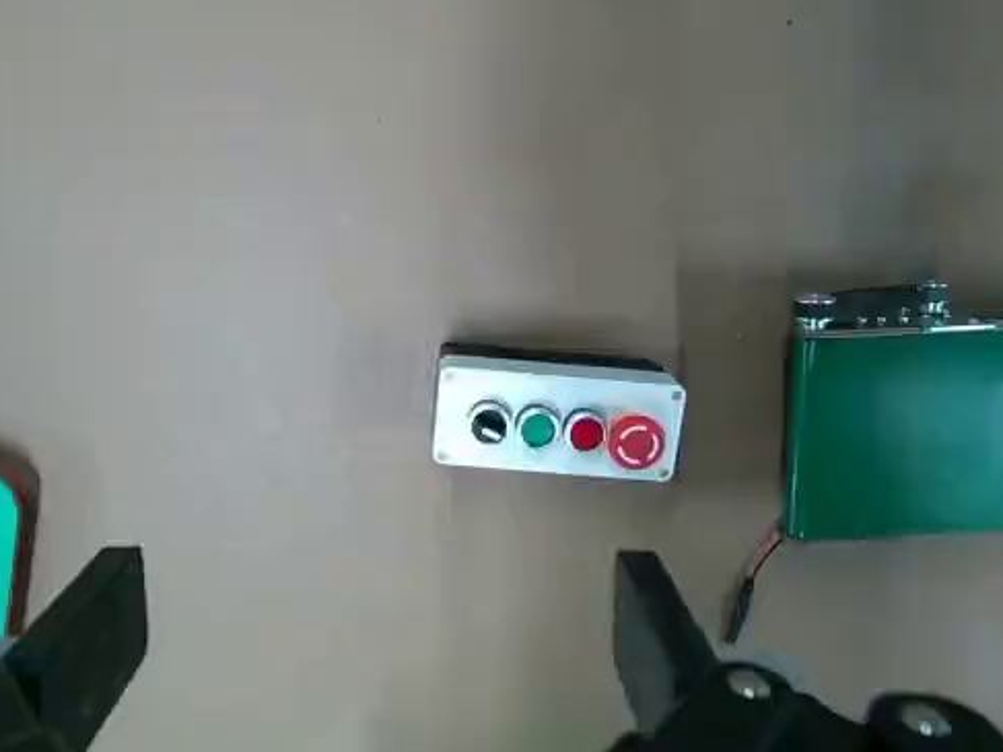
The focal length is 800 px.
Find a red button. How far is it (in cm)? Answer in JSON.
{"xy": [637, 441], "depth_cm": 53.6}
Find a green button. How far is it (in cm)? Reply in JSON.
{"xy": [536, 427], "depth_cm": 54.3}
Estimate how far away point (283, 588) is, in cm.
64.9
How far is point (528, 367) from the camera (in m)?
0.560
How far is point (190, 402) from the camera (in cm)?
61.7
